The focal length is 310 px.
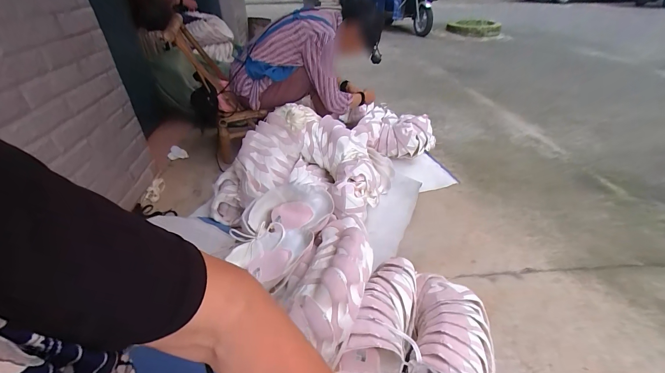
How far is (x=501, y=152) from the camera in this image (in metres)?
1.71

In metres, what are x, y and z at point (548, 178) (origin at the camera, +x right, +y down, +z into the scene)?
(0.992, -0.039, 1.421)

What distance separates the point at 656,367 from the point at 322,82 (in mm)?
1294

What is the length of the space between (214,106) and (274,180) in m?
0.54

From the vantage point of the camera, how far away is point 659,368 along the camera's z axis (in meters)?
0.74

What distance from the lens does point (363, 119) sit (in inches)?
57.03

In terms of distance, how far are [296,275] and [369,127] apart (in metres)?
0.90

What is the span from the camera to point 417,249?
3.353 ft

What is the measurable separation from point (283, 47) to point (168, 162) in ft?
2.56

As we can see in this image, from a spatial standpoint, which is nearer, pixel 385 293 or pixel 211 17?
pixel 385 293

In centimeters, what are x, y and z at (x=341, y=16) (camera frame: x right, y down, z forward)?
(3.7, -71.1, 129.3)

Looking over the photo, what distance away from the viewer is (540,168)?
1.49 meters

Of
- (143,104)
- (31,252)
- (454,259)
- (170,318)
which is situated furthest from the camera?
(143,104)

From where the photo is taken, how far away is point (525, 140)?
1.76 m

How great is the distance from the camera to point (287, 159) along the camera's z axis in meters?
1.14

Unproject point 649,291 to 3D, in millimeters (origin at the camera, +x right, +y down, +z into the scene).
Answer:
(961, 320, 938)

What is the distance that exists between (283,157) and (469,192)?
2.599 feet

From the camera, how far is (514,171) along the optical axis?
145.0 cm

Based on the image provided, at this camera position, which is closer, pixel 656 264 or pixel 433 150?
pixel 656 264

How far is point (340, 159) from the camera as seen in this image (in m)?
1.14

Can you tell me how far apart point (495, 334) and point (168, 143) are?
1.57 m

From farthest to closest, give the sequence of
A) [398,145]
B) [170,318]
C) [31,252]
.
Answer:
1. [398,145]
2. [170,318]
3. [31,252]

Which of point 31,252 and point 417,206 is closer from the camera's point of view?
point 31,252
